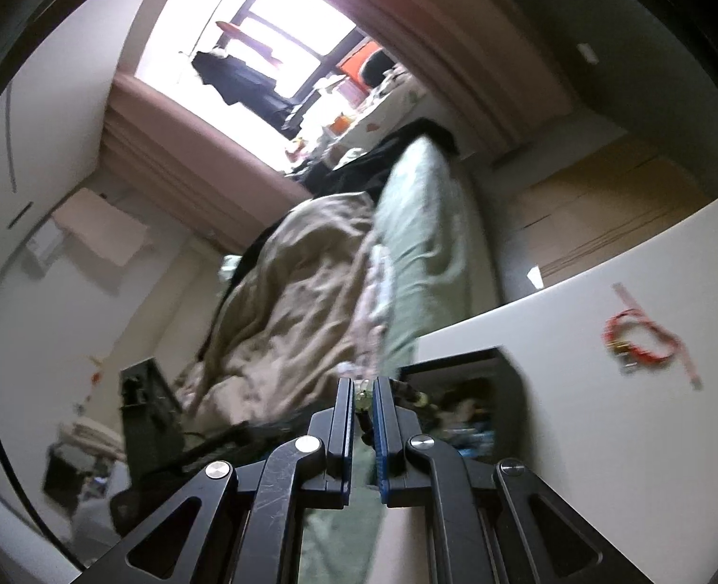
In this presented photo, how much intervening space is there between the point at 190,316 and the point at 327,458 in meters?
2.23

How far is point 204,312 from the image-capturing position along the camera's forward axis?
78.89 inches

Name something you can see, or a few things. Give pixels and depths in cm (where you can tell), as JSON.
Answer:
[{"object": "black box", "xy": [470, 407], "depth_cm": 21.0}, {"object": "white bench", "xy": [608, 451]}, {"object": "red string", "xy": [640, 337]}, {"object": "window", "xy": [279, 75]}]

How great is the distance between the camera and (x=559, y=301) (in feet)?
0.74

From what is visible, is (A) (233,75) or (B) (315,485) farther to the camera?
(A) (233,75)

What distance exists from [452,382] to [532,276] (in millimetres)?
719

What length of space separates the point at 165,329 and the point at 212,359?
1.29 m

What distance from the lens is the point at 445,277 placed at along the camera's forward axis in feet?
1.74

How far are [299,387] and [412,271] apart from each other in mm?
267

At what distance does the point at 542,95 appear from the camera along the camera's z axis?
0.96m

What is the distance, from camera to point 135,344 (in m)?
1.56

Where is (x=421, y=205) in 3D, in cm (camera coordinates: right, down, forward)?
(14.3, -20.1, 64.7)

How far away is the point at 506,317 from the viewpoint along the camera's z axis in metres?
0.27

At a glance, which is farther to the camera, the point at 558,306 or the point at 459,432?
the point at 558,306

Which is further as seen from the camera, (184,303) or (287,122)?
(184,303)

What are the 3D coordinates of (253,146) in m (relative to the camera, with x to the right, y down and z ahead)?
(-0.700, -0.986, 1.706)

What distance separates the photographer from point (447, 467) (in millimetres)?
62

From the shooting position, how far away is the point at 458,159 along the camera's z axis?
1253mm
